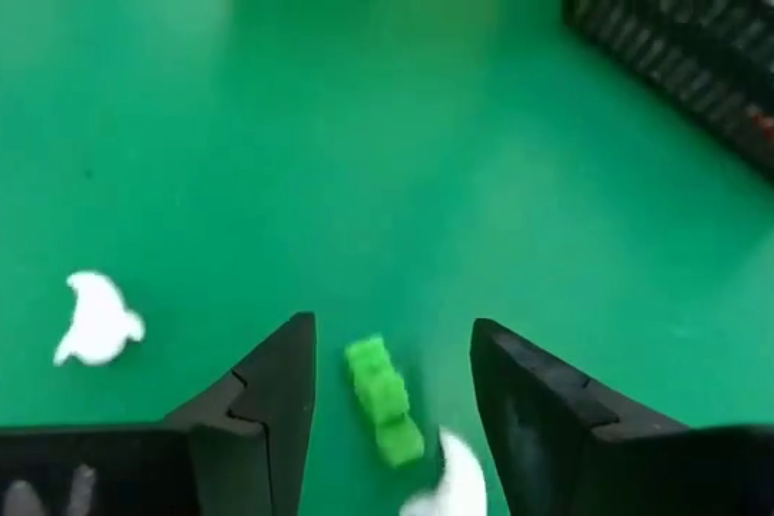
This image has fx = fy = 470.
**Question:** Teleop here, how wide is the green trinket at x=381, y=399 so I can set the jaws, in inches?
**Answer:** About 0.6 inches

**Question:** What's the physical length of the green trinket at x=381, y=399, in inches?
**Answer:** About 1.5 inches

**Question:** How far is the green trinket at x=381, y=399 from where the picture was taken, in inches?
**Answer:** About 5.4 inches

